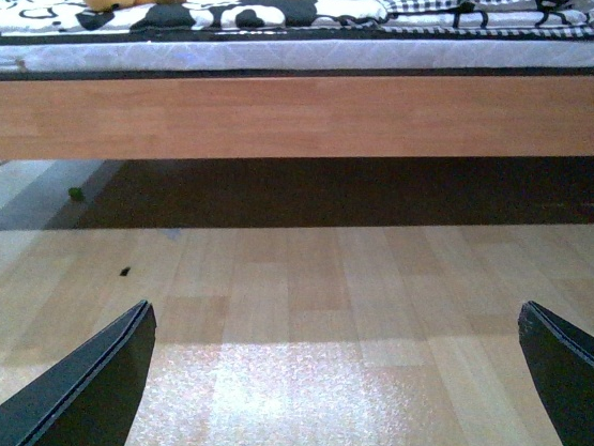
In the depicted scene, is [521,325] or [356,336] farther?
[356,336]

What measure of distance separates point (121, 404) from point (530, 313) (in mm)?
90

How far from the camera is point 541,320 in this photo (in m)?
0.092

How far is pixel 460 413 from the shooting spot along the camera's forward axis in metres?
0.672

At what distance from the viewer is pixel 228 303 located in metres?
0.913

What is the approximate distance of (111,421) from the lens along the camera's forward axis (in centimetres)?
8.1

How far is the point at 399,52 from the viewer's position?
86.3cm

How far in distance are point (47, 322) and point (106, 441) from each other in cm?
93.0

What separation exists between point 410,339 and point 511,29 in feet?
2.260

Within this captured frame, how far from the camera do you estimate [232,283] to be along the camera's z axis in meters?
0.965

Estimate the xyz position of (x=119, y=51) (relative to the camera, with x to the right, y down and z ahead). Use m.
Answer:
(-0.361, -0.348, 0.861)

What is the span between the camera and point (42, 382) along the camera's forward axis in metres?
0.073

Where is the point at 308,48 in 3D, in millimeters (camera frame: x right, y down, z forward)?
(24, -351, 853)

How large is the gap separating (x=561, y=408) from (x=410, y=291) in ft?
2.885

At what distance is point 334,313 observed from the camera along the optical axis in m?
0.884

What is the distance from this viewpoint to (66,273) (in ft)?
3.294

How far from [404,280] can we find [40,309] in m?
0.790

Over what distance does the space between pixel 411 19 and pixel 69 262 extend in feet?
3.180

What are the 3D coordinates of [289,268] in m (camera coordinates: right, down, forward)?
(-0.018, 0.109, 1.006)
